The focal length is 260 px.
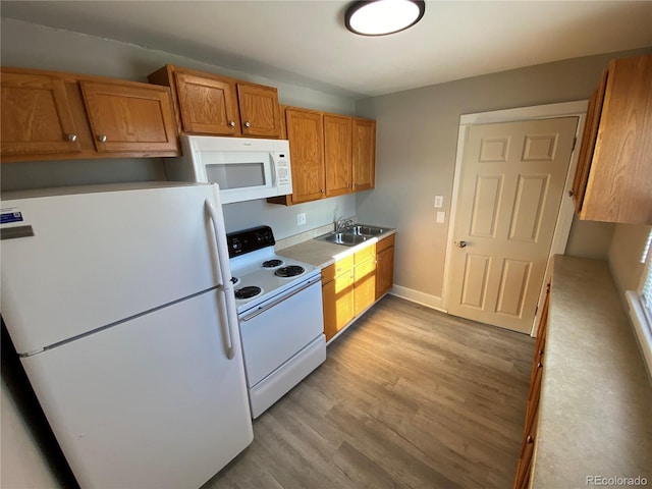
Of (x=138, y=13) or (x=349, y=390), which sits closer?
(x=138, y=13)

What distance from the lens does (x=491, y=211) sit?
255 cm

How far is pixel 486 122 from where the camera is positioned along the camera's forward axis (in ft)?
7.87

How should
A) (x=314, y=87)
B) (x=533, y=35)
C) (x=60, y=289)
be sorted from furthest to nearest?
(x=314, y=87) > (x=533, y=35) > (x=60, y=289)

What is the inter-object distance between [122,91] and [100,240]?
83 centimetres

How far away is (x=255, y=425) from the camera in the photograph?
184 cm

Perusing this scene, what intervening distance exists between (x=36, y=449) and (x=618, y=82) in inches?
114

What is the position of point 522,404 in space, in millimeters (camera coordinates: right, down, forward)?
(1409, 1153, 1902)

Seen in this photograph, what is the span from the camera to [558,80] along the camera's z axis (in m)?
2.06

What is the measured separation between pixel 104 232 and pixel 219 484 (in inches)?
59.5

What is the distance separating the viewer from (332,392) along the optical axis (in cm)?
206

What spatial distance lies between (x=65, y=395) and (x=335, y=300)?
1.81 m

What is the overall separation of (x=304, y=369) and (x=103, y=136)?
6.43 ft

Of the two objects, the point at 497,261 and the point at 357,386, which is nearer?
the point at 357,386

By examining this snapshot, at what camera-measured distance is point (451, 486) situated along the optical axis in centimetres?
145

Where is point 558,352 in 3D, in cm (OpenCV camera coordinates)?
(104, 49, 119)

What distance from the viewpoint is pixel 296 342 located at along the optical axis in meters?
2.02

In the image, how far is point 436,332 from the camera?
8.95ft

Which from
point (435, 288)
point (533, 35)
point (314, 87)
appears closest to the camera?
point (533, 35)

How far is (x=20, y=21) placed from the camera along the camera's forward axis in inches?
48.1

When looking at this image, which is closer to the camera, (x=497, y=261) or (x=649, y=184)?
(x=649, y=184)

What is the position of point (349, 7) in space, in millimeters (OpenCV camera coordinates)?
(110, -1085, 1213)

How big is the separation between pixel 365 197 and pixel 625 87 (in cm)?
233
